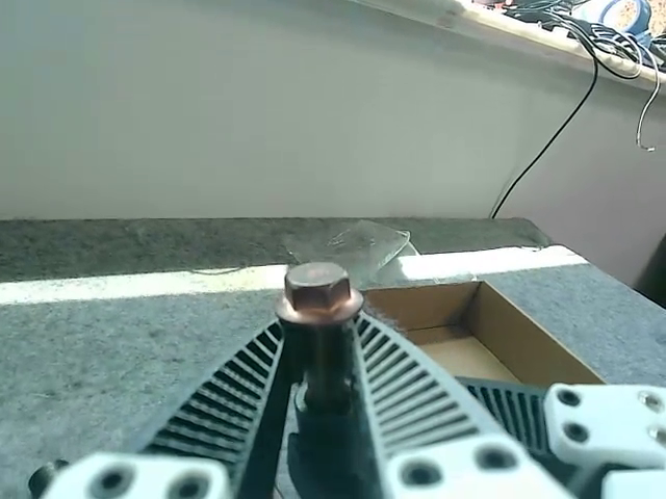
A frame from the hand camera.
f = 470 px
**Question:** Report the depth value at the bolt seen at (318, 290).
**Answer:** approx. 11.7 centimetres

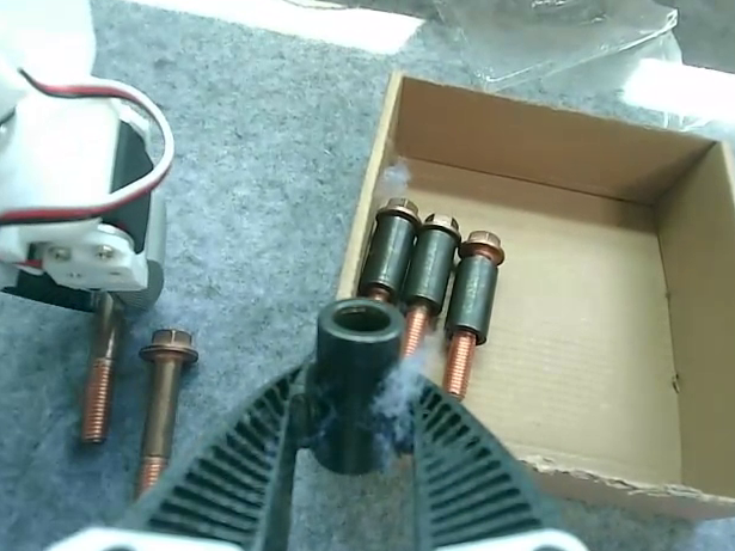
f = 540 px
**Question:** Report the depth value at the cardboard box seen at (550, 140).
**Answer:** approx. 24.8 centimetres

